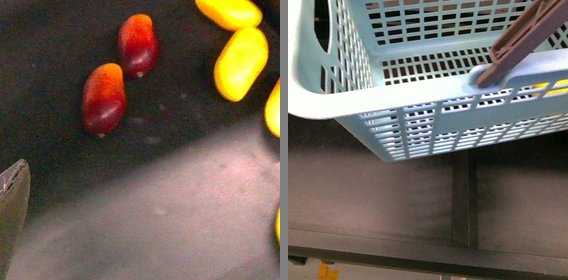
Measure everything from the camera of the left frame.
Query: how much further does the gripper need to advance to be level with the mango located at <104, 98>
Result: 33.1 centimetres from the fingertips.
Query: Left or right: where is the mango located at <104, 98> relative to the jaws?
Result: Should be left.
